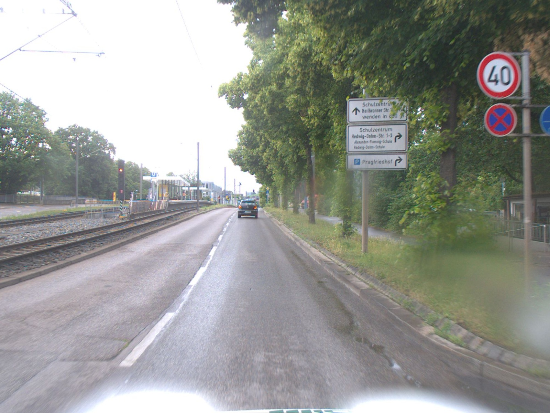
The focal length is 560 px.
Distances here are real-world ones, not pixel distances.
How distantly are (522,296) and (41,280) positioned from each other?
340 inches

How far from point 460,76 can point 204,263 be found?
7790 mm

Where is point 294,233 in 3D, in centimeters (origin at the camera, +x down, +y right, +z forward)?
(116, 90, 2515)

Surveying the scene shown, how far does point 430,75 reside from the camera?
10.7m

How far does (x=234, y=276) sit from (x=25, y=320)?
5.85 m

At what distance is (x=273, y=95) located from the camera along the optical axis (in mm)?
21989

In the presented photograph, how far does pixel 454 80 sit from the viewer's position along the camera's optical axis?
10.1 metres

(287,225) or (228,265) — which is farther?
(287,225)

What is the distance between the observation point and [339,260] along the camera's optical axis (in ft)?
48.9

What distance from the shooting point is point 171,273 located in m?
12.7

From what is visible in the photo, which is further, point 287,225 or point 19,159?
point 19,159

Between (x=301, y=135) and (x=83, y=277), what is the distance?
840 inches

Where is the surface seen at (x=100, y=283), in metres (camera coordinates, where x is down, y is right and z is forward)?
(1.41, -3.35, 10.77)

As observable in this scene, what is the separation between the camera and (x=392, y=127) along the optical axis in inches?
608

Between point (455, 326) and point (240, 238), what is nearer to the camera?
point (455, 326)

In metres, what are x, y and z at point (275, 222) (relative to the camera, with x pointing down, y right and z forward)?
(1.02, 0.01, 38.32)

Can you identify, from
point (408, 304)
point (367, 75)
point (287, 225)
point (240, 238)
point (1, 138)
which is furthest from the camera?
point (1, 138)

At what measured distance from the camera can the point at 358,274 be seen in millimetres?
12094

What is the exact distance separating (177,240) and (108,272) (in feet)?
30.1

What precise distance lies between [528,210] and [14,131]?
66495 millimetres

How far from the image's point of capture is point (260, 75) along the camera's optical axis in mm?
20255

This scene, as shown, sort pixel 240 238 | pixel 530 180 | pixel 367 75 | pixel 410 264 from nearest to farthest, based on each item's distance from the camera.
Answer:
1. pixel 410 264
2. pixel 367 75
3. pixel 240 238
4. pixel 530 180

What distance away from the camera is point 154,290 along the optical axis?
1014cm
